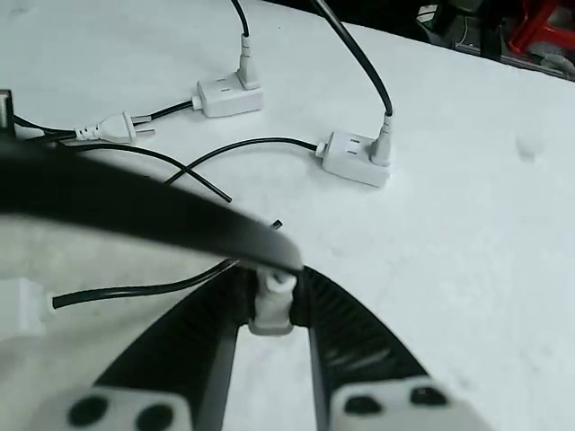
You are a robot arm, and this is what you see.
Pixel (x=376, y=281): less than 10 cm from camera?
no

